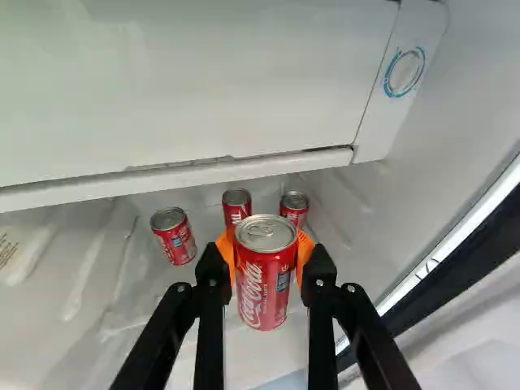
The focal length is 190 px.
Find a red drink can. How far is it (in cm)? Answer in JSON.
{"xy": [295, 203], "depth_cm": 36.7}
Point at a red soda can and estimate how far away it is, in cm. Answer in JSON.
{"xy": [236, 199], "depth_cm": 36.9}
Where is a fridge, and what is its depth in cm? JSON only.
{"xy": [374, 106], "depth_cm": 17.6}
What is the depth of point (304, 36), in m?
0.12
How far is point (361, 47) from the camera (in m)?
0.14
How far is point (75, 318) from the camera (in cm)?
23.4
